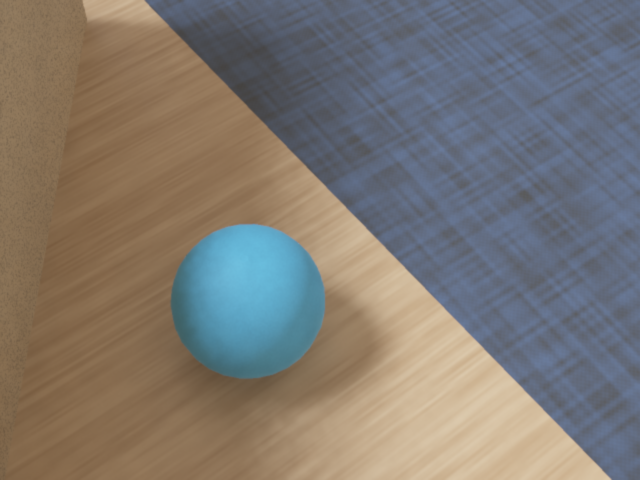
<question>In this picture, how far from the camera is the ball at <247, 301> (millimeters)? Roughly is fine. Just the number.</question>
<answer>321</answer>
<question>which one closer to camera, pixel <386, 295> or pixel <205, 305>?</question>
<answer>pixel <205, 305></answer>
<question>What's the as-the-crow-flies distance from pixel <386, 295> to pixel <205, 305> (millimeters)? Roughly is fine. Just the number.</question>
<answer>90</answer>
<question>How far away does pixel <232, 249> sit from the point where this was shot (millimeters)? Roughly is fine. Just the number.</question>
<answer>328</answer>
